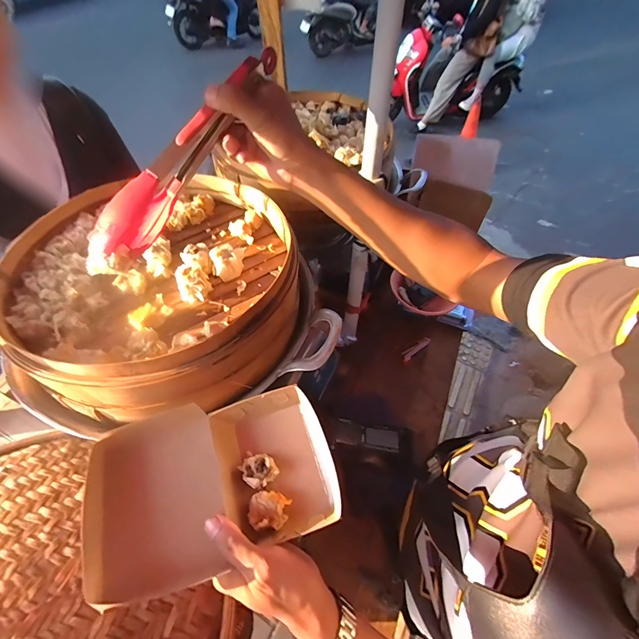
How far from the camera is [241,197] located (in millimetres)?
560

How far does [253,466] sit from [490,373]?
1.633m

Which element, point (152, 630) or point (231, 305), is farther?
point (231, 305)

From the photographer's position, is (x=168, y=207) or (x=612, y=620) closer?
(x=612, y=620)

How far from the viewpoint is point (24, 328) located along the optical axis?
39.6 cm

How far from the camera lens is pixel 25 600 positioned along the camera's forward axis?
0.270m

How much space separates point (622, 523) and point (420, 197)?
2.686 feet

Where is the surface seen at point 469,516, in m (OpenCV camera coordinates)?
(0.164, 0.215, 0.354)

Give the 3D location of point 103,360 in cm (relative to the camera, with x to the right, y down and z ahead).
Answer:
(-24.5, 4.6, 36.8)

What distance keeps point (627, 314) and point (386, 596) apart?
51.7 centimetres

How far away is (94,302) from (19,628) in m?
0.329

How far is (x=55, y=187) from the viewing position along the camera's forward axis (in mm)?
658

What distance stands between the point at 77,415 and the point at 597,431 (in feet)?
1.784

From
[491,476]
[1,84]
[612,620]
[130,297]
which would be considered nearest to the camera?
[612,620]

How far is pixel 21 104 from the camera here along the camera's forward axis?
585 millimetres

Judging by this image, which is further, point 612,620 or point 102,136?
point 102,136

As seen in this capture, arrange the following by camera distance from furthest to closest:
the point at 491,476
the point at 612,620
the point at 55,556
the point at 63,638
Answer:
the point at 491,476, the point at 55,556, the point at 63,638, the point at 612,620

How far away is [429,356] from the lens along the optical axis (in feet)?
2.488

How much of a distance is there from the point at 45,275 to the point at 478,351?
1.841 meters

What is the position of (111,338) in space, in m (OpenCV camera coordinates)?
(-0.271, 0.025, 0.423)

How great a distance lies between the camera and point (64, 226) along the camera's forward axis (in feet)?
1.660

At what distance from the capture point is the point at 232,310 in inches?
17.64

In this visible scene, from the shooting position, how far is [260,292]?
1.546ft
